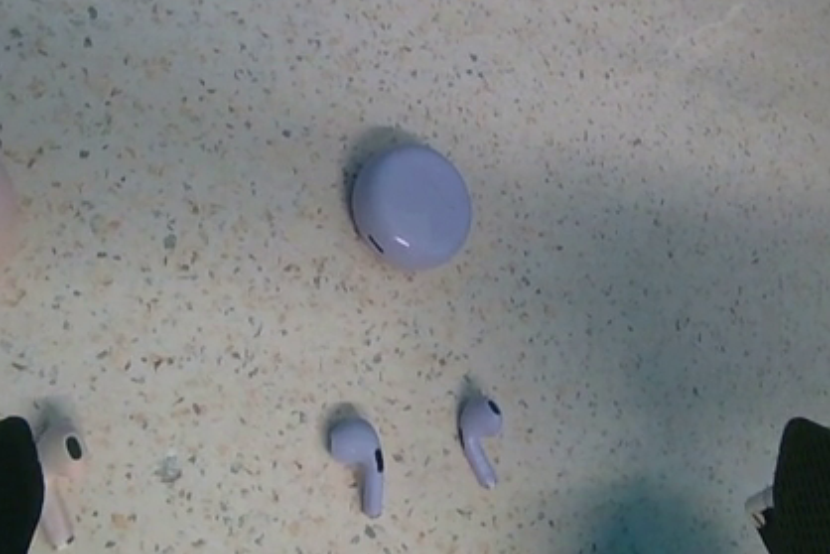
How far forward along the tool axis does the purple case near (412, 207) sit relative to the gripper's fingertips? Approx. 7.3 in.
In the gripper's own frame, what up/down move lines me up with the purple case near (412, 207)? 2.7 in down.
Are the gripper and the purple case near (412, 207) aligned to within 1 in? No.
